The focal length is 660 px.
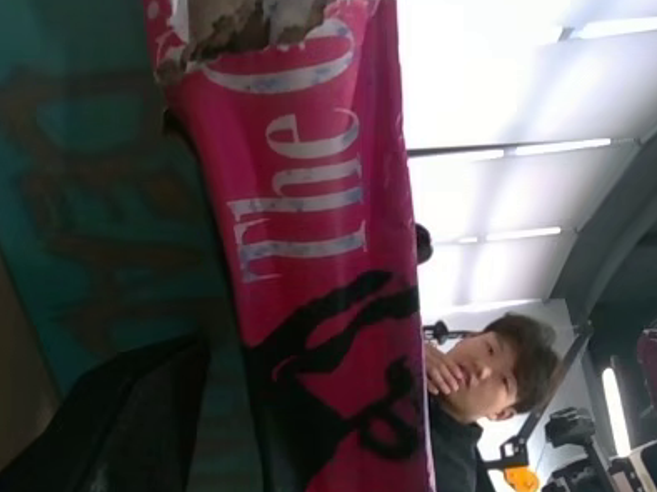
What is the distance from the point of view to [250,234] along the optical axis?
79 mm

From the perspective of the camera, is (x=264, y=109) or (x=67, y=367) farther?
(x=67, y=367)

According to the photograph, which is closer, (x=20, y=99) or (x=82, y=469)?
(x=82, y=469)

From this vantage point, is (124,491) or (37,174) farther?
(37,174)

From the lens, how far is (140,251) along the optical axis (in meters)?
0.10

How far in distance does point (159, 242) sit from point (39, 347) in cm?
2.7

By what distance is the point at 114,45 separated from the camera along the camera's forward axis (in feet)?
0.29

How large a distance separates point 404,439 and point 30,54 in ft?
0.23

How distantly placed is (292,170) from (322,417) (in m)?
0.03

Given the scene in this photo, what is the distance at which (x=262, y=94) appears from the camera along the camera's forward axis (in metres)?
0.07

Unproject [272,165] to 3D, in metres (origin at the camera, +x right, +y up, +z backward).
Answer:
(-0.006, 0.009, -0.077)

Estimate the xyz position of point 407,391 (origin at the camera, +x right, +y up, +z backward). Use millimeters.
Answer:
(10, -19, -83)

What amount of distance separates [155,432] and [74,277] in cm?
3.4

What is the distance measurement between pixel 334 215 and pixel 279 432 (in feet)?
0.10

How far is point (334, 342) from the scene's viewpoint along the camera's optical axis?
0.08 m

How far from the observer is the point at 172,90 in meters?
0.08

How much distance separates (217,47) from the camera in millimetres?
73

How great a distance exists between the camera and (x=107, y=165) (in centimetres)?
9.5

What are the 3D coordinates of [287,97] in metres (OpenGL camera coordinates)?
(-0.004, 0.016, -0.075)

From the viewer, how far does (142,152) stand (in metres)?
0.10
